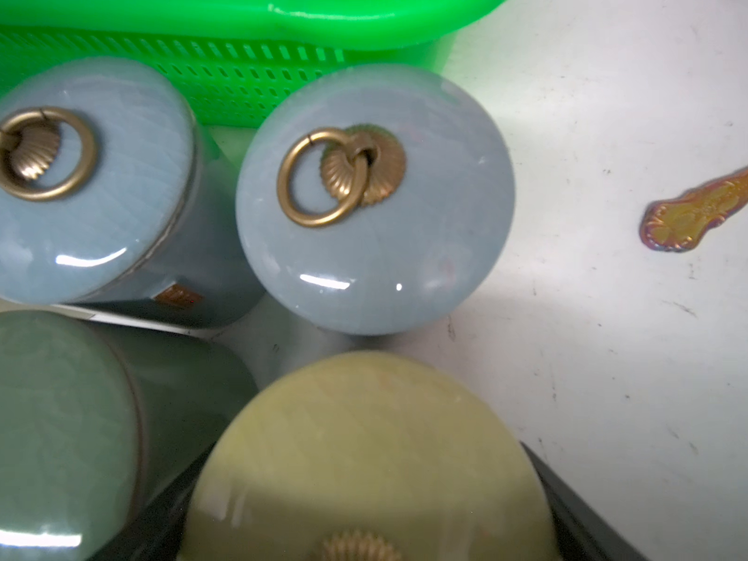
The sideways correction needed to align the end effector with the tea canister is 0.1 centimeters to the right.
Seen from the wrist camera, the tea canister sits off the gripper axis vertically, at 3.2 centimeters up.
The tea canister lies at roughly 6.4 centimeters from the camera.
